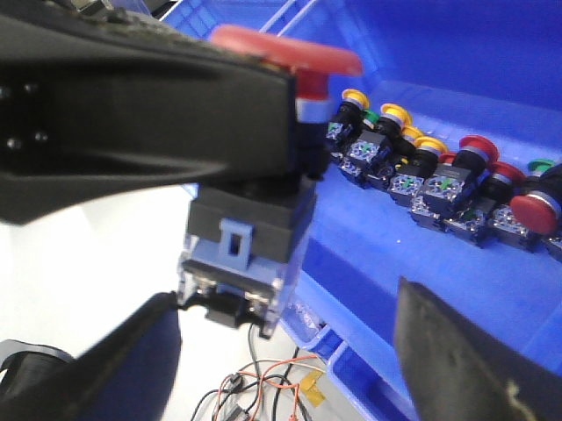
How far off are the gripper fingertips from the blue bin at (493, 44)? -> Distance is 42.4 cm.
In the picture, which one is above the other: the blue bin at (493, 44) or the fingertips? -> The blue bin at (493, 44) appears above the fingertips in the picture.
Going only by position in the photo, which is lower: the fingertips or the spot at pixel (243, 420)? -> The spot at pixel (243, 420) is lower in the photo.
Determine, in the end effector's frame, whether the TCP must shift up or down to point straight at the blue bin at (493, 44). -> You'd move up.
